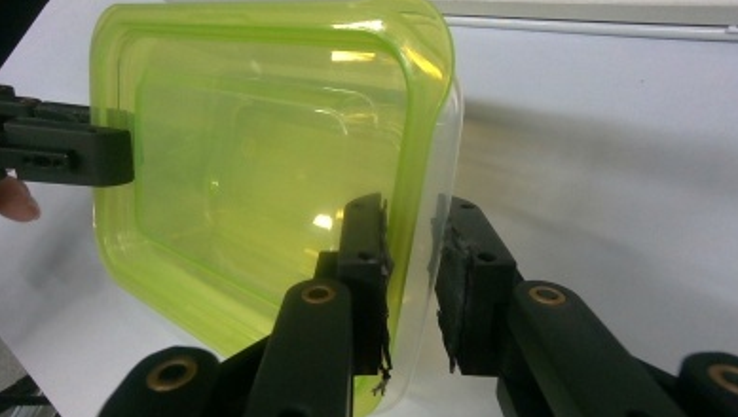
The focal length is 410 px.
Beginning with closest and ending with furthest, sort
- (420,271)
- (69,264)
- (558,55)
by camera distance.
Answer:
(420,271), (558,55), (69,264)

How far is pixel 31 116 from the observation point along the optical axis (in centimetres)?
16.3

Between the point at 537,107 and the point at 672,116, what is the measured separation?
4.4 cm

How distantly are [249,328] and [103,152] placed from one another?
88mm

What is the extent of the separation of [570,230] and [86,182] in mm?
180

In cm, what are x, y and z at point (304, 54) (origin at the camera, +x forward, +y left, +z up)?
(14.4, 2.2, 5.4)

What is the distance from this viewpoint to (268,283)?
0.166 metres

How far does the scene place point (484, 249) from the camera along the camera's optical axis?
0.260ft

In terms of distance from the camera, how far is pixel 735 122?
132 mm

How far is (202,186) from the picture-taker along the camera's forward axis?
176 mm

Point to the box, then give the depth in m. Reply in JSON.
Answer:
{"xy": [260, 165], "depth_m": 0.168}

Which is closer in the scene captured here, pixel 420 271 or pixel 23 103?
pixel 420 271

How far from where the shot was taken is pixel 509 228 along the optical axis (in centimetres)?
15.0

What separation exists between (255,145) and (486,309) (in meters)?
0.121

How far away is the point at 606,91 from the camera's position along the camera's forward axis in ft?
0.502

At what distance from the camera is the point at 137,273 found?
0.184 m

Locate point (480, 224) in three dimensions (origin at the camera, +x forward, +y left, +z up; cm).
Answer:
(9.0, -2.4, -0.4)

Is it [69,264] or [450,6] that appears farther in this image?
[69,264]
